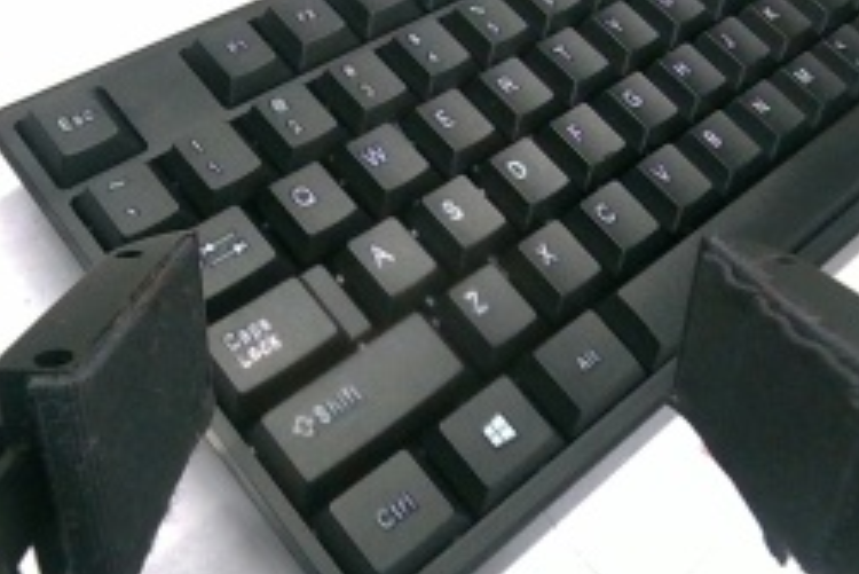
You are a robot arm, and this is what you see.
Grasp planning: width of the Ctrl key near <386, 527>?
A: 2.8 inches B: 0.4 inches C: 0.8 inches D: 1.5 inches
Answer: C: 0.8 inches
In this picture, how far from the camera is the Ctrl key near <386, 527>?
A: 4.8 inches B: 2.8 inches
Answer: A: 4.8 inches
